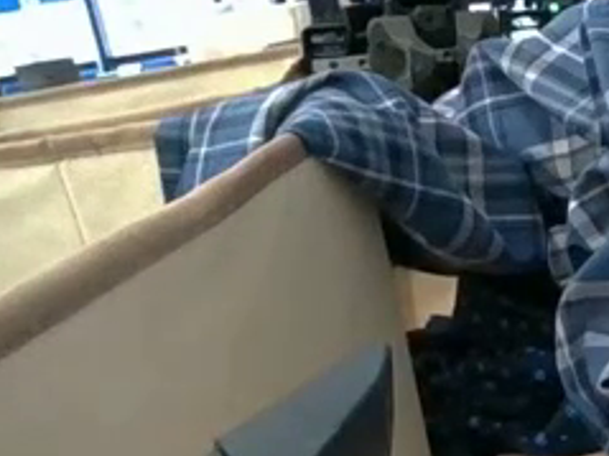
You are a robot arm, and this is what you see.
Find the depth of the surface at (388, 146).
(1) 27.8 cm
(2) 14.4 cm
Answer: (1) 27.8 cm
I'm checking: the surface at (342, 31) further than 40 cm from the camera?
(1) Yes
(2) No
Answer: (1) Yes
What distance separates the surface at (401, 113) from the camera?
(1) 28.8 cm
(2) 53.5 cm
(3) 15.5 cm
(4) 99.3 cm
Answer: (1) 28.8 cm
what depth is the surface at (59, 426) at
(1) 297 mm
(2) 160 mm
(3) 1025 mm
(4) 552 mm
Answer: (2) 160 mm
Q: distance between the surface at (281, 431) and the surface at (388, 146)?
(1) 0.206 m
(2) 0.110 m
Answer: (1) 0.206 m
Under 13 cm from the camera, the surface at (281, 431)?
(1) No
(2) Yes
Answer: (2) Yes
